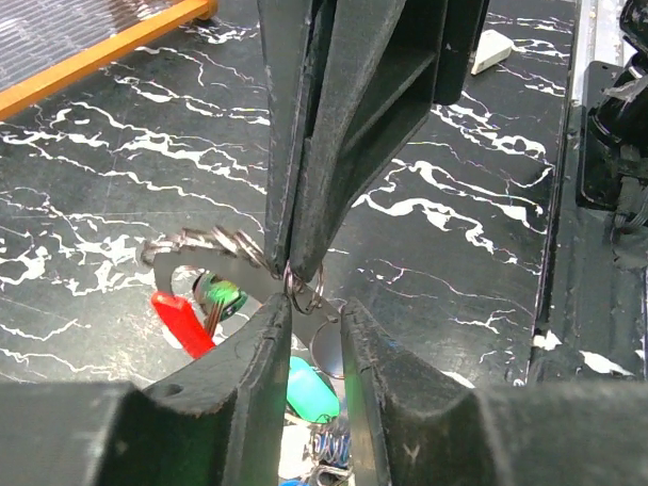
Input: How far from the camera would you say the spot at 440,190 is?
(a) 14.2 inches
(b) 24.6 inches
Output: (a)
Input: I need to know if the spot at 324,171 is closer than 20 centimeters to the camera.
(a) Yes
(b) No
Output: (a)
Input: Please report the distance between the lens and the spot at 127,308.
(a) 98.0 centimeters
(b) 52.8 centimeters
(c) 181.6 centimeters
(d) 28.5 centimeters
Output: (d)
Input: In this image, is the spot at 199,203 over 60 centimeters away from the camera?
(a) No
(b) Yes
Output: (a)
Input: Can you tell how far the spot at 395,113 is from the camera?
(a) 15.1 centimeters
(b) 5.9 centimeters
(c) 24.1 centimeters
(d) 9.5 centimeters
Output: (a)
